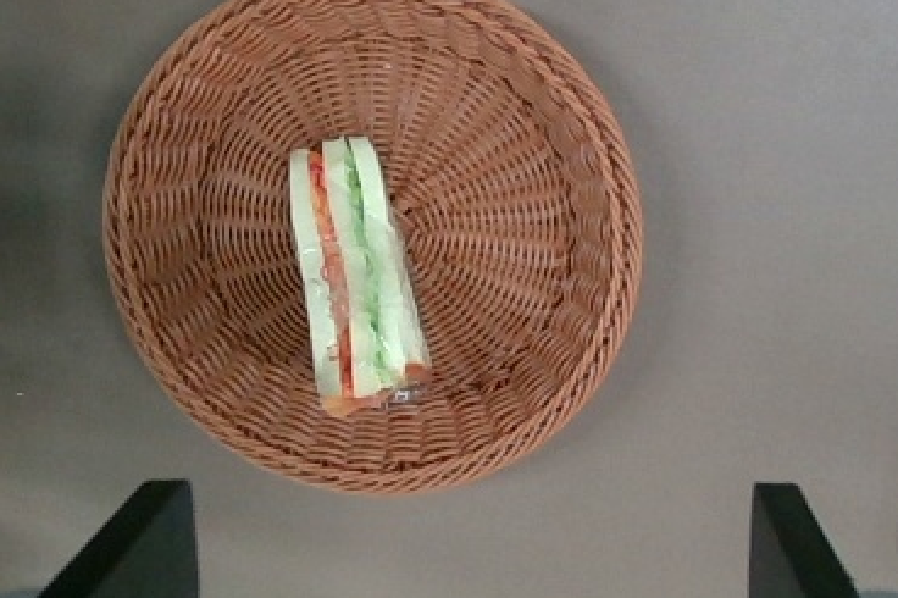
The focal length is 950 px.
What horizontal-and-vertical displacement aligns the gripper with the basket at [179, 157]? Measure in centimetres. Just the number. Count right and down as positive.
(-19, -1)

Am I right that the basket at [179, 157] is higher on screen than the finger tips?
yes

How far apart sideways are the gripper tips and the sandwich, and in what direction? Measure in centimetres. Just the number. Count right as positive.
-8

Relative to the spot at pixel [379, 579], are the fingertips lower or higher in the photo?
higher

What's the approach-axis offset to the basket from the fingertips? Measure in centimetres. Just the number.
37

